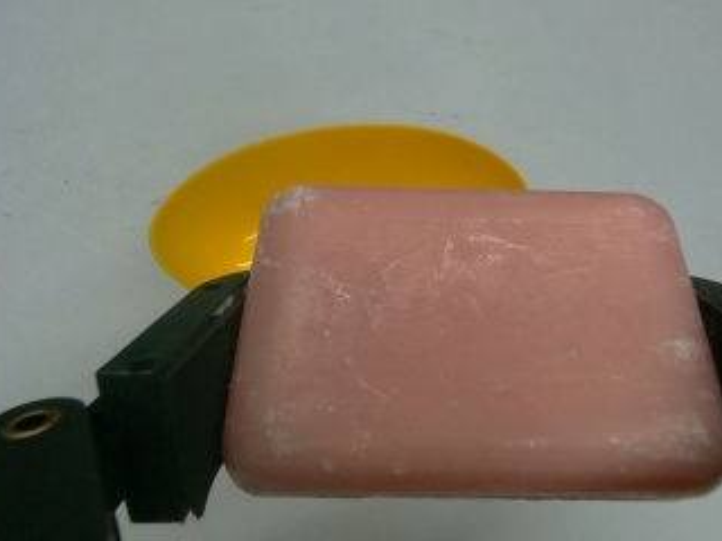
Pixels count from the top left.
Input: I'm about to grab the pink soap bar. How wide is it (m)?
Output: approximately 0.05 m
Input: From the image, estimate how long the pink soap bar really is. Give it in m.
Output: approximately 0.07 m
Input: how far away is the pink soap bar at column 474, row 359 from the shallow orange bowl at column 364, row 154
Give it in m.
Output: approximately 0.13 m
